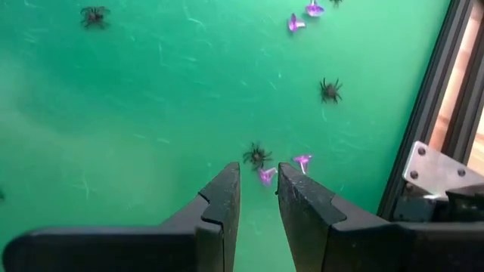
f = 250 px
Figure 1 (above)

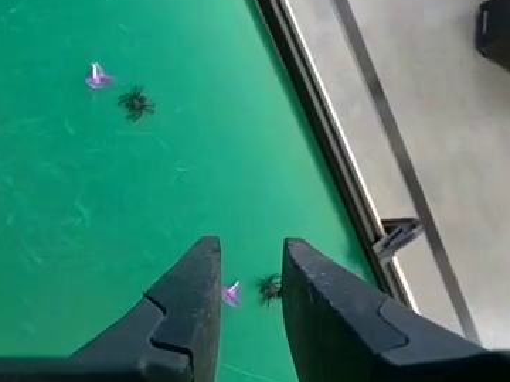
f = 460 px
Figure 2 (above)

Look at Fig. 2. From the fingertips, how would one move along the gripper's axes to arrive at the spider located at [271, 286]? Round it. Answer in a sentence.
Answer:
The move that takes the tool tip to the spider located at [271, 286], in its own frame, is 4 cm right, 20 cm down and 29 cm forward.
